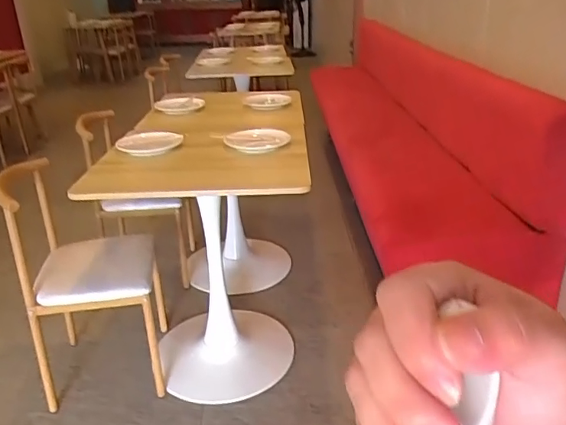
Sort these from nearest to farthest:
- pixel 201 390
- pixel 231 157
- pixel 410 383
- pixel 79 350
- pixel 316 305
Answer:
pixel 410 383 < pixel 231 157 < pixel 201 390 < pixel 79 350 < pixel 316 305

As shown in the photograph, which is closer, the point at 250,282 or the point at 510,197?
the point at 510,197

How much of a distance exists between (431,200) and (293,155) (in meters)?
0.527

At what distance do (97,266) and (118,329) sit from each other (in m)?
0.421

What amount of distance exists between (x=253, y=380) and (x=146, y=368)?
348 millimetres

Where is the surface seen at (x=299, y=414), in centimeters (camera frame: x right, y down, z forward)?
(4.7, 58.3, 150.0)

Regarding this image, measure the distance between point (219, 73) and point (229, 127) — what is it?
91.8 cm

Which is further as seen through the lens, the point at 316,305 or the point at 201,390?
the point at 316,305

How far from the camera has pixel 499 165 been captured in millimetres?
1645

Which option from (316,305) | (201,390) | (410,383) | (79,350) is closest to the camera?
(410,383)

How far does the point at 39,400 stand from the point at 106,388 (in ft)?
0.621

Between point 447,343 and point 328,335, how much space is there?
1.731 meters

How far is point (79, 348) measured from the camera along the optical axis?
1.735 m

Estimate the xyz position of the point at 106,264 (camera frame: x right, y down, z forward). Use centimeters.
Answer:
(-50.7, 14.9, 149.7)

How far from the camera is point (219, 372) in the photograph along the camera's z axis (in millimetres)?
1605

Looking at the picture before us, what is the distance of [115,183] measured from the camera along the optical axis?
4.149 ft

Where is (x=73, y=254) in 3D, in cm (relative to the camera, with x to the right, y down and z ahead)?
(-60.3, 12.2, 149.5)

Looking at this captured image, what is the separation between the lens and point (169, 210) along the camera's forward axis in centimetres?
189.0

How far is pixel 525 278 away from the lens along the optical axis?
1.481 m

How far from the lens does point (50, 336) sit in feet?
5.888

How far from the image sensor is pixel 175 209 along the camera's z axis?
1899 mm

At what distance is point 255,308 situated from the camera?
1.890 metres

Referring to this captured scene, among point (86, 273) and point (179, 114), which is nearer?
point (86, 273)
